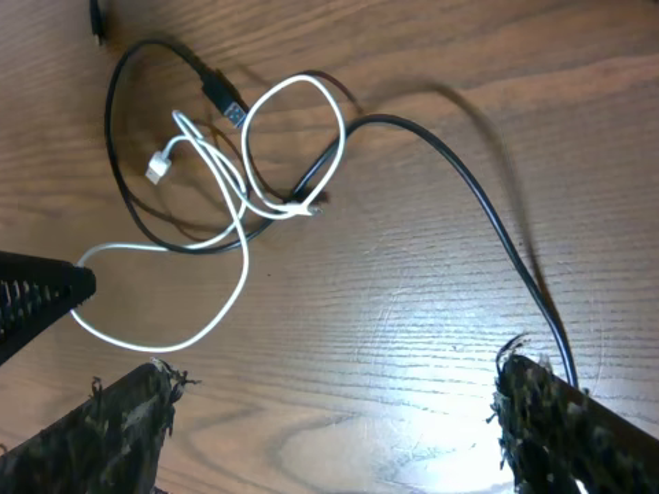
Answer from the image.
the point at (33, 28) distance to camera: 38 centimeters.
true distance the point at (409, 353) to the point at (33, 28): 42 centimeters.
camera range to the point at (129, 430): 8 centimeters.
the point at (562, 110)-to-point at (275, 131) depth gap: 7 centimeters.
3D distance between the point at (181, 371) and the point at (275, 131): 22 centimeters.
viewer distance to the point at (592, 368): 24 centimeters.
the point at (181, 371) vs the point at (409, 353) closest: The point at (409, 353).
